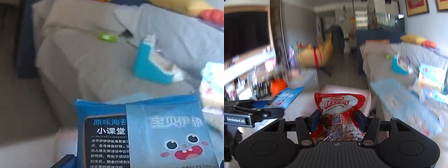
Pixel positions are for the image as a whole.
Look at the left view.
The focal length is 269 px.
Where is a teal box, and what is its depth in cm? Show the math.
Position in the image: (151, 64)
Edges: (138, 47), (167, 84)
Apparent size = sqrt((167 - 138)**2 + (84 - 47)**2) = 47 px
Actual size ~ 19.5 cm
Depth = focal length * actual size / apparent size = 269 * 19.5 / 47 = 111.6 cm
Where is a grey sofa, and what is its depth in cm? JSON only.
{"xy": [90, 60], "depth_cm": 119.7}
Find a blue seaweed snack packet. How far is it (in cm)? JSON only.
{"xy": [147, 157], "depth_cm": 14.2}
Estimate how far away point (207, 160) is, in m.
0.14
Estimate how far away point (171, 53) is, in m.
1.52
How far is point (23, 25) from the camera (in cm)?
170.6
